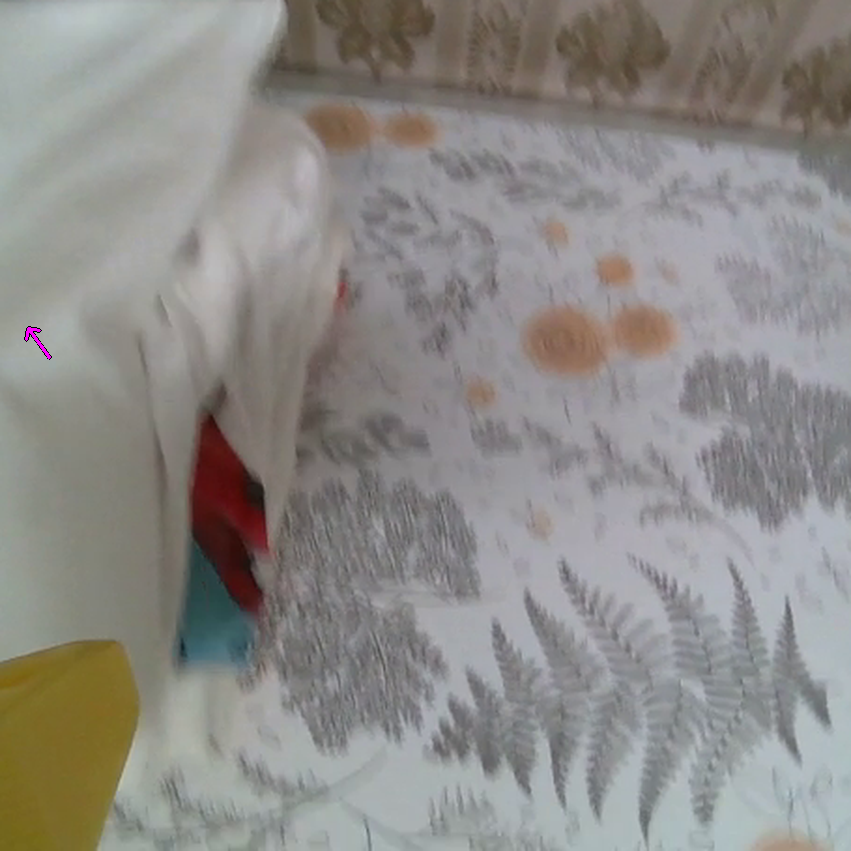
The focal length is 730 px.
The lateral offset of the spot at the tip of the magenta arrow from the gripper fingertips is 10.4 centimeters to the left.
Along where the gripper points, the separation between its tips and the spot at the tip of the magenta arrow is 8.4 centimeters.
